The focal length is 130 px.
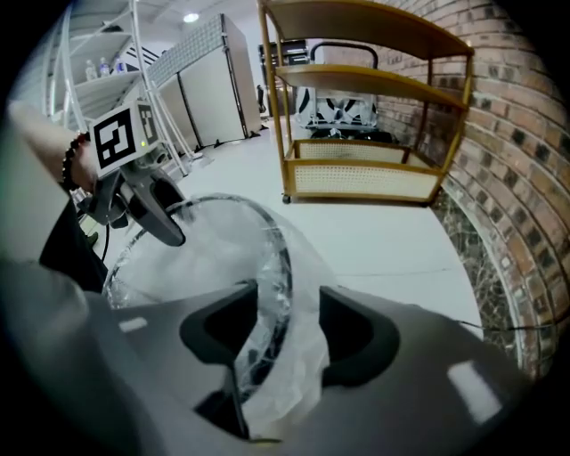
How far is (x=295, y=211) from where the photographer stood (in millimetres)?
519

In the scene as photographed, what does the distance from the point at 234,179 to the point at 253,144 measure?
0.843m

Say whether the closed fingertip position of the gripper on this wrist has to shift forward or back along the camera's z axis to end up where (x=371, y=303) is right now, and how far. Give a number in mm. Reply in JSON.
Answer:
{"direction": "back", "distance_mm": 47}

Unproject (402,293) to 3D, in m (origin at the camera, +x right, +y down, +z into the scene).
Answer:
(0.301, 0.182, 0.264)

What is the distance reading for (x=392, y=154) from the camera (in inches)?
21.65

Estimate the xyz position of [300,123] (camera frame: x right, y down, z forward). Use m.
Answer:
(0.120, -0.865, 1.003)

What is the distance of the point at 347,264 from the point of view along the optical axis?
0.348 metres

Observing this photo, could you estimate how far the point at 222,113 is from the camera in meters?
1.383

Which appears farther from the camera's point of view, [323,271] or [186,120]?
[186,120]

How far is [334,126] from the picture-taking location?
36.98 inches

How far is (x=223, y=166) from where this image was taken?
3.321 feet

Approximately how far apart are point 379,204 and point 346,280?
1.216 ft

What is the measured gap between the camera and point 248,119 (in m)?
1.540

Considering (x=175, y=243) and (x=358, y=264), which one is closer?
(x=175, y=243)

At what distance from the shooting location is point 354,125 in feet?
3.029

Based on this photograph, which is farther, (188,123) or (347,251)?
(188,123)

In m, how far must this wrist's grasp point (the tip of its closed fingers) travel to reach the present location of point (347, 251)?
0.328

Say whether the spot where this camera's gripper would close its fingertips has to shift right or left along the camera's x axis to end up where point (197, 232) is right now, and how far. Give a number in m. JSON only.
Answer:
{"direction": "left", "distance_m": 0.132}

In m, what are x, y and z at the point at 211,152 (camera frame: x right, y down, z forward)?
(-0.964, -0.911, 1.485)

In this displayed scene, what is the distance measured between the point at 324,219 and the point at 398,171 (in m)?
0.316

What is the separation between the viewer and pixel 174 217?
16.5 cm

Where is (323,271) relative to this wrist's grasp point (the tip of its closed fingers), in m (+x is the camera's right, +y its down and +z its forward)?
(0.107, 0.075, 0.238)

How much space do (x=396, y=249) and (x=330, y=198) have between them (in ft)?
1.046

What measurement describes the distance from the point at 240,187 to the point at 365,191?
614 mm

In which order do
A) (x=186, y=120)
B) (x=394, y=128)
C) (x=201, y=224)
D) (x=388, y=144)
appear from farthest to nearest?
(x=186, y=120) > (x=394, y=128) > (x=388, y=144) > (x=201, y=224)

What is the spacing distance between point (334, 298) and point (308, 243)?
34.1 cm

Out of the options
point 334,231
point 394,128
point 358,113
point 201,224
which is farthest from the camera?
point 358,113
